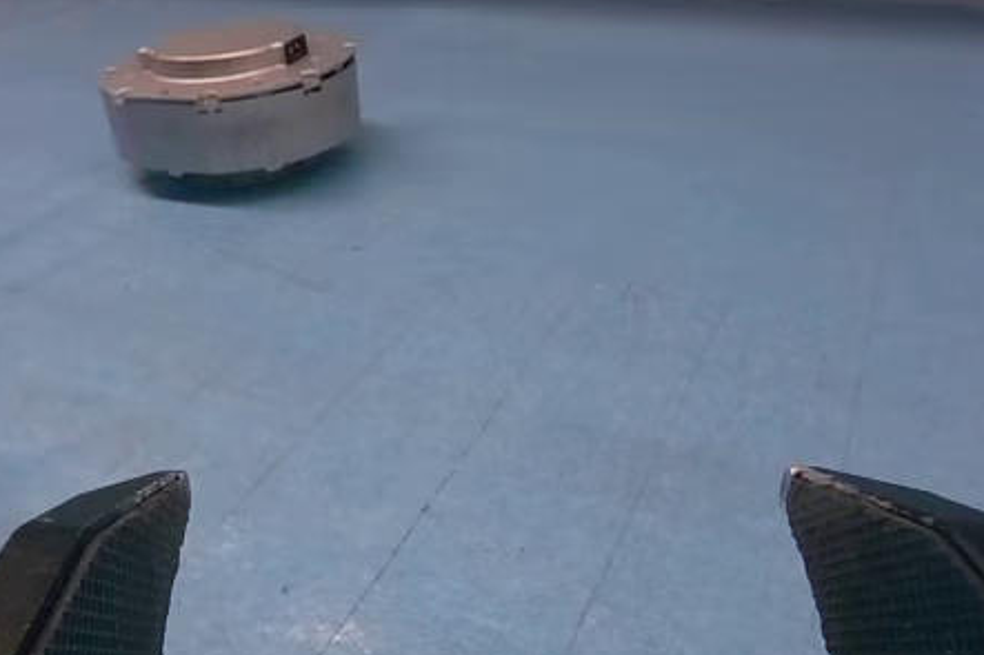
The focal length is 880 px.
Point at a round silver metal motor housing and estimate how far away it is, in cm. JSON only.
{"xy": [249, 101], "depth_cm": 31.8}
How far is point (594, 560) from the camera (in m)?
0.187
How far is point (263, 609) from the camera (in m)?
0.184
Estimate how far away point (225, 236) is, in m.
0.331
